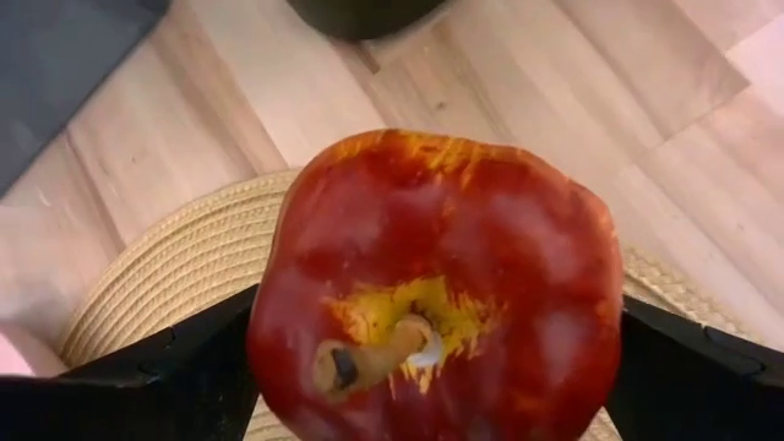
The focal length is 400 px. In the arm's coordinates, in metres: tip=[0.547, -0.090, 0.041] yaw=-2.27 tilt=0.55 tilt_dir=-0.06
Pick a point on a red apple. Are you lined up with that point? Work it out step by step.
Red apple: at (453, 270)
Spot straight below the gripper: (425, 291)
Offset right in the image: about 0.017 m
Offset up in the image: about 0.008 m
Image right, in the arm's axes = (cos(yaw), sin(yaw)) = (cos(-2.27), sin(-2.27)) = (-0.644, -0.765)
Image up, in the arm's axes = (-sin(yaw), cos(yaw)) = (0.765, -0.644)
Move = offset right * image right + offset up * image up = 0.017 * (-0.644, -0.765) + 0.008 * (0.765, -0.644) = (-0.005, -0.018) m
Goal = tip + move = (0.547, -0.090) + (-0.005, -0.018) = (0.542, -0.108) m
Distance to move = sqrt((-0.005)^2 + (-0.018)^2) = 0.019 m
Lined up (within 0.02 m)? 0.019 < 0.02, so yes
